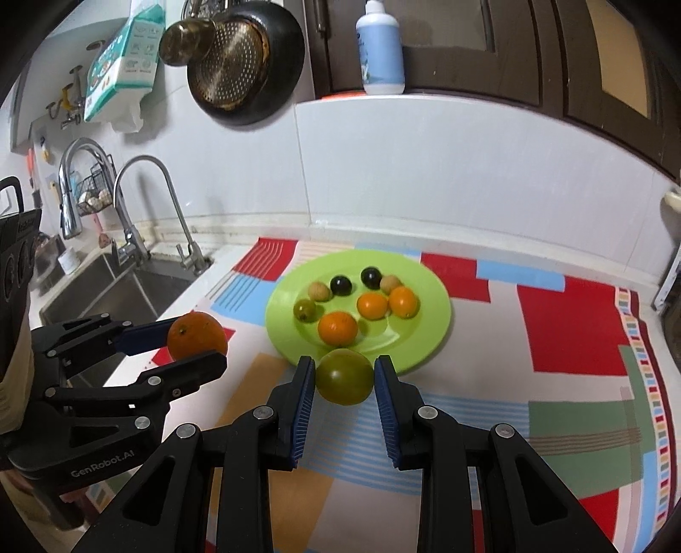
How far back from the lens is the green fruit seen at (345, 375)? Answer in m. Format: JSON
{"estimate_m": 0.110}
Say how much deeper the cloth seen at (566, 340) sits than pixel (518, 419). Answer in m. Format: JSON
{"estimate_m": 0.053}
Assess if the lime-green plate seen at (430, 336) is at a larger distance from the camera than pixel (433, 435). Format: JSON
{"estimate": true}
